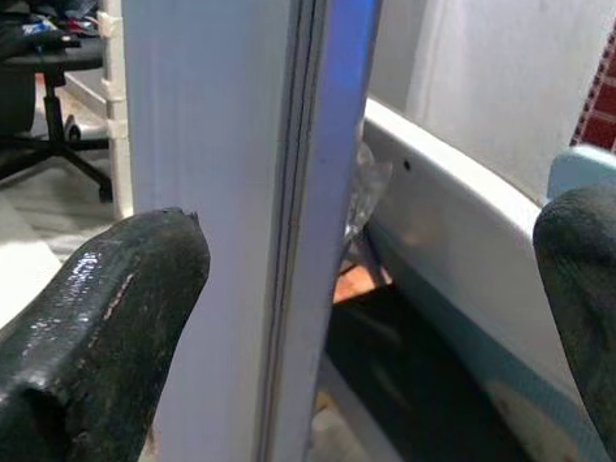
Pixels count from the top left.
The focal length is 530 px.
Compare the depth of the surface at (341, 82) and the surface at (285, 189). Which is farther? The surface at (285, 189) sits farther back.
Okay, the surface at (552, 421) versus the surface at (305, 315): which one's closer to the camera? The surface at (305, 315) sits closer.
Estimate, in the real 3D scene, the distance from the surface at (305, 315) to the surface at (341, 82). About 142 mm, straight-line.
